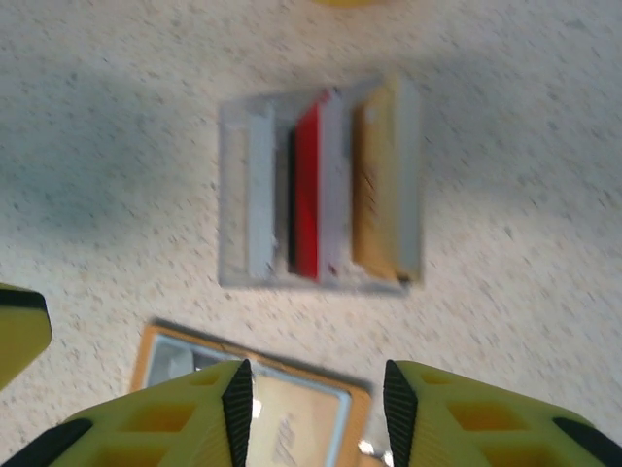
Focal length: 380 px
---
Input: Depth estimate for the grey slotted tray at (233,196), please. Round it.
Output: roughly 25 cm
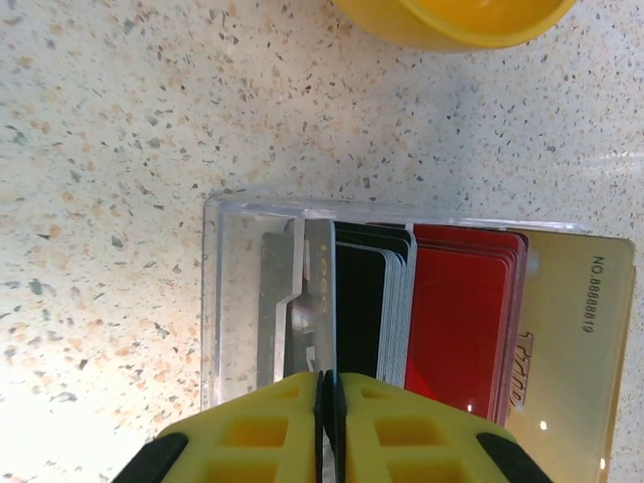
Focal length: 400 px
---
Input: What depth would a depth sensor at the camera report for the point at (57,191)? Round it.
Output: roughly 12 cm
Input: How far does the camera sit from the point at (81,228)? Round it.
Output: roughly 12 cm
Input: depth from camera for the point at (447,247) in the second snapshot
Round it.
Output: roughly 13 cm
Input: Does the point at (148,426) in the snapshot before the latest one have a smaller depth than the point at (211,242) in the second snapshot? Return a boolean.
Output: true
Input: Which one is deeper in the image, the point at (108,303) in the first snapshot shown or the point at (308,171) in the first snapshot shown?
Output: the point at (108,303) in the first snapshot shown
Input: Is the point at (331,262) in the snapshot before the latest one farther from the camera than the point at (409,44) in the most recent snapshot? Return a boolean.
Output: true
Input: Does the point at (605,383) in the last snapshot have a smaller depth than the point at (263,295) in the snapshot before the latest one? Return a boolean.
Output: true
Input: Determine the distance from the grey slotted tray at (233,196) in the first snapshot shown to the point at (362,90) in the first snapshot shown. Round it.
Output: roughly 11 cm
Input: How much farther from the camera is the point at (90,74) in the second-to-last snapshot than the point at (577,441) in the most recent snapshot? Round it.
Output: 14 cm
